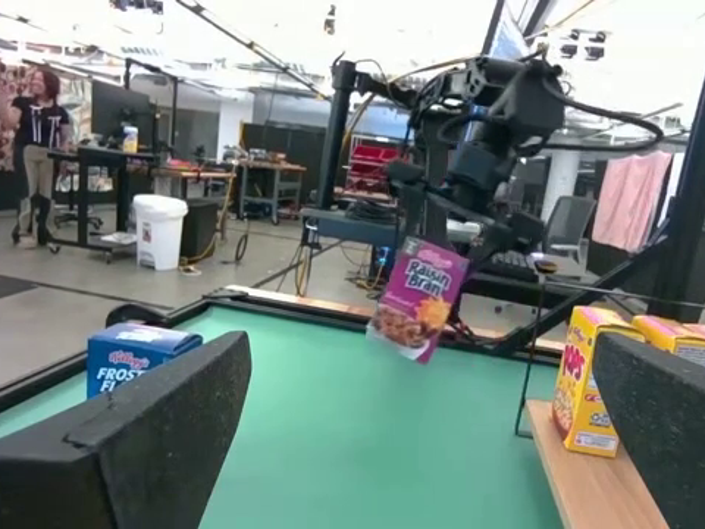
- Compute the depth of the pink Raisin Bran cereal box seen at (411,315) in camera coordinates.
Options: 9.2cm | 28.5cm | 16.2cm | 50.3cm
- 50.3cm
- Compute the depth of the yellow cereal box seen at (580,418) in camera coordinates.
Options: 43.8cm | 171.1cm | 86.5cm
- 43.8cm
- Say whether the yellow cereal box seen at (580,418) is left of the gripper.
Options: Yes | No
- No
- Vertically, in the gripper's view, how far is the yellow cereal box seen at (580,418) from the jaws' center line?
Options: down 22.3cm | up 22.3cm
- down 22.3cm
